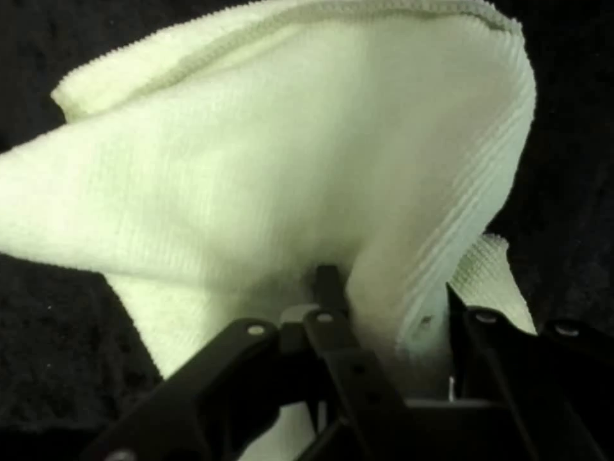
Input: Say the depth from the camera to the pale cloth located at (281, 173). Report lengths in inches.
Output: 6.0 in
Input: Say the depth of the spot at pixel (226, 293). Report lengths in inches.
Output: 6.2 in
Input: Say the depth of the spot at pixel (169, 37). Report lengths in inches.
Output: 6.0 in
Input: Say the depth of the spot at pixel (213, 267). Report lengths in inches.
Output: 6.0 in
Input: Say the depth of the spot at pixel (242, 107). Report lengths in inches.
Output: 5.8 in
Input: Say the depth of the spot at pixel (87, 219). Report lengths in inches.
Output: 5.5 in
